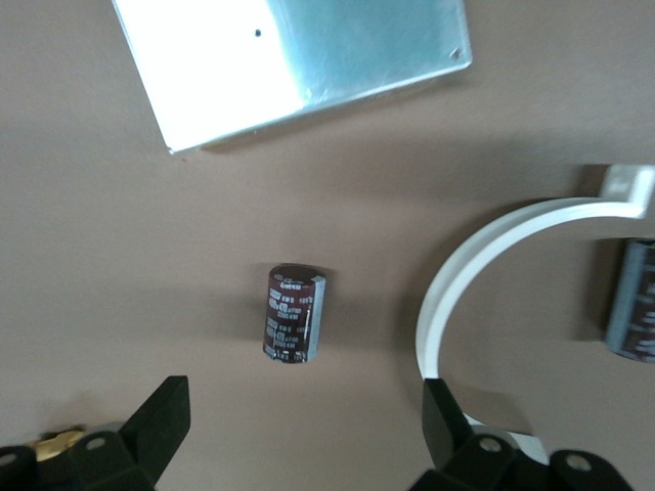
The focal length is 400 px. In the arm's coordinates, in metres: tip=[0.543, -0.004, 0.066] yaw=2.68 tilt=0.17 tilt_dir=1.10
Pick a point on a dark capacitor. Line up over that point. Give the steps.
Dark capacitor: at (293, 314)
Spot straight below the gripper: (311, 347)
Gap right in the picture ≈ -0.008 m
Gap up in the picture ≈ 0.020 m
Picture right, in the arm's axes = (cos(yaw), sin(yaw)) = (cos(2.68), sin(2.68)) = (-0.895, 0.445)
Picture up, in the arm's axes = (-sin(yaw), cos(yaw)) = (-0.445, -0.895)
Move = gap right · picture right + gap up · picture up = -0.008 · (-0.895, 0.445) + 0.020 · (-0.445, -0.895) = (-0.002, -0.021) m
Target = tip + move = (0.543, -0.004) + (-0.002, -0.021) = (0.541, -0.025) m
Length of the move = √((-0.002)² + (-0.021)²) = 0.021 m
Lined up already (within 0.02 m)? 0.021 ≥ 0.02, so no
